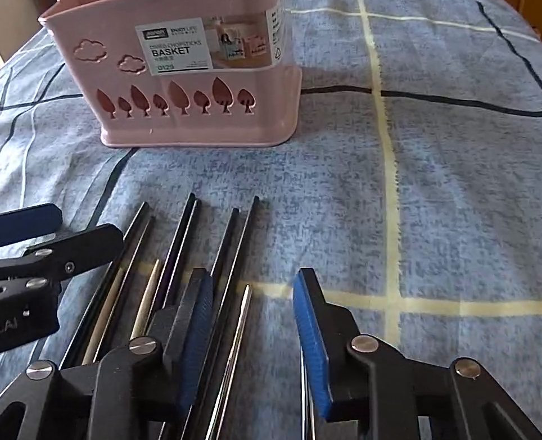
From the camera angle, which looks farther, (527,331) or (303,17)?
(303,17)

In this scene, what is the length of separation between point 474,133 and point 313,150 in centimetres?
11.2

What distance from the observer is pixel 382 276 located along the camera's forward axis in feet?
0.507

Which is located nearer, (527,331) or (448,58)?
(527,331)

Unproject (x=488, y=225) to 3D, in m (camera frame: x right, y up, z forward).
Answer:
(0.116, -0.005, 0.158)

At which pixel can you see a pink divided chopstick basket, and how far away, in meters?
(184, 57), 0.169 meters

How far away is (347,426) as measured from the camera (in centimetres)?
11.9

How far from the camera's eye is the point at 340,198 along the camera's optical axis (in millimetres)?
181

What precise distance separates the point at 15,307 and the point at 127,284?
0.081 m

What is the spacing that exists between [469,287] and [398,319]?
40mm

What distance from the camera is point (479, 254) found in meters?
0.151

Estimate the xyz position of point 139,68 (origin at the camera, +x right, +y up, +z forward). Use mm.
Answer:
(-78, 89, 180)

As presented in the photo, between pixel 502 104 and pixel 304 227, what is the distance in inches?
7.41

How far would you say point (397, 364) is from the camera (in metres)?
0.074

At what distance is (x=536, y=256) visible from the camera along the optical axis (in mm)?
144

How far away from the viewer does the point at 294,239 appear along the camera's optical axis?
0.562 ft

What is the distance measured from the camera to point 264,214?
18.2cm
